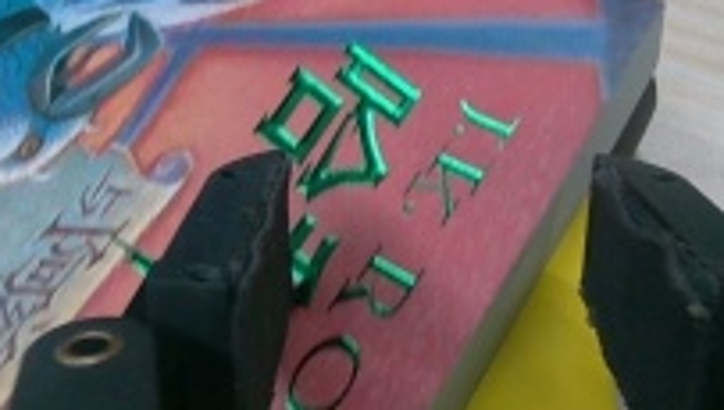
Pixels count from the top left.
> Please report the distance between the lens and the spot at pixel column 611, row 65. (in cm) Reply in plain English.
From where the picture was taken, the spot at pixel column 611, row 65 is about 11.5 centimetres away.
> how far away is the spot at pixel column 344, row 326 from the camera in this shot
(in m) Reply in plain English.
From the viewpoint of this photo, the spot at pixel column 344, row 326 is 0.106 metres away.
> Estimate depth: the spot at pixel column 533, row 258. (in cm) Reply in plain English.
In this image, the depth of the spot at pixel column 533, row 258 is roughly 11.2 centimetres.
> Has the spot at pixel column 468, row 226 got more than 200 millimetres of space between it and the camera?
No
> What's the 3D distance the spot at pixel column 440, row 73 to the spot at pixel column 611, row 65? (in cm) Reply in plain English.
The spot at pixel column 440, row 73 and the spot at pixel column 611, row 65 sit about 2.6 centimetres from each other.
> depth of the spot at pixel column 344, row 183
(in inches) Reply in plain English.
The estimated depth of the spot at pixel column 344, row 183 from the camera is 4.7 inches.
